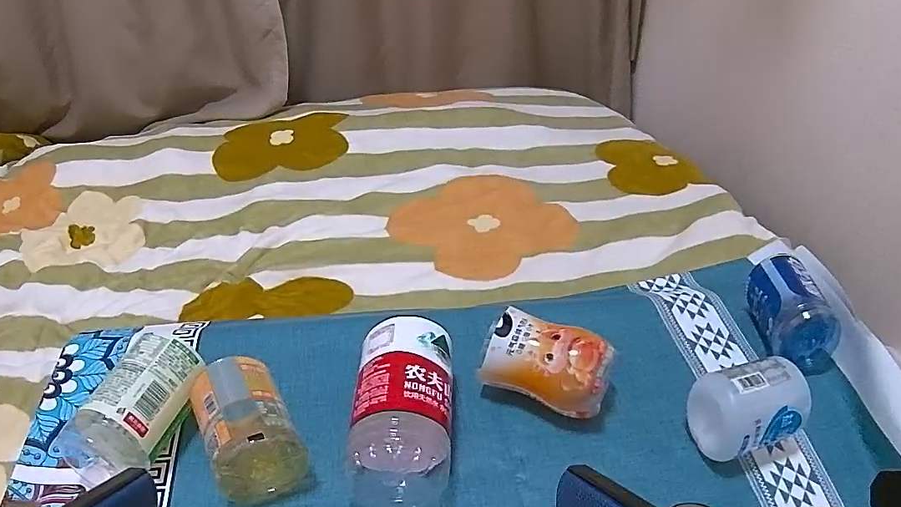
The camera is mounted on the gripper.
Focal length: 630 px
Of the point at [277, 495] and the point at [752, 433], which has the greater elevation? point at [752, 433]
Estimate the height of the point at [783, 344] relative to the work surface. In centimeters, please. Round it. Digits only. 3
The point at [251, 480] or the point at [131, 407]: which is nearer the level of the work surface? point at [251, 480]
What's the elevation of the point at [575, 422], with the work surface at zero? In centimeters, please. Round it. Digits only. 0
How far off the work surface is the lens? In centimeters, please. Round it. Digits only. 33
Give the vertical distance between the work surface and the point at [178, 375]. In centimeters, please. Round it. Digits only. 5
